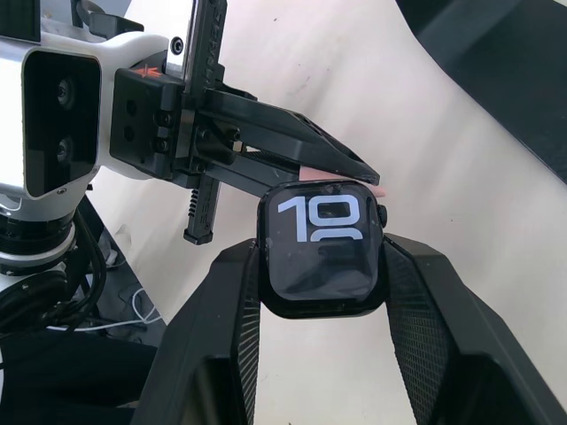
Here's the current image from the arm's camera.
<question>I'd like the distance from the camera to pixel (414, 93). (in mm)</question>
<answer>201 millimeters</answer>
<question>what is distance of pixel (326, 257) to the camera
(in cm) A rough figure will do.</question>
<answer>9 centimeters</answer>
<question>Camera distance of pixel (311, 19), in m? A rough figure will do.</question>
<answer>0.27 meters</answer>
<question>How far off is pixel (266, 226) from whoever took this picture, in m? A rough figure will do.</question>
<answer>0.09 meters</answer>
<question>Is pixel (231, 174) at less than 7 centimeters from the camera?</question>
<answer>No</answer>
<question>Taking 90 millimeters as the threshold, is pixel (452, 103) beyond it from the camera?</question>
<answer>Yes</answer>
